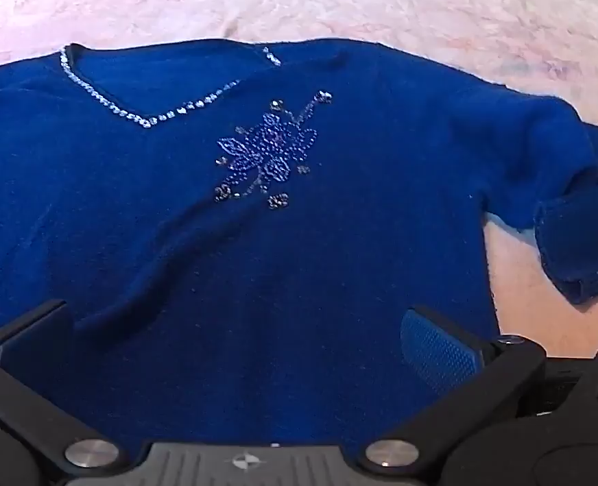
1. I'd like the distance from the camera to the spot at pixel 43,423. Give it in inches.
2.4
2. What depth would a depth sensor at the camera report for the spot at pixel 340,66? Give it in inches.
15.2
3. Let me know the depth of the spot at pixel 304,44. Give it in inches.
15.9
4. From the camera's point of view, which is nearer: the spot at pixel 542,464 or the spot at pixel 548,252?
spot at pixel 542,464
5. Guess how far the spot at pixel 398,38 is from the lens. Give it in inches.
17.6
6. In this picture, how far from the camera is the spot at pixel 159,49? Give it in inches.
16.5
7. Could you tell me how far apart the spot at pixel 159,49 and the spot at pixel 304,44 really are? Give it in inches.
5.1
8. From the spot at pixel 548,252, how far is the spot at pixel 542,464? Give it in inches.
8.2
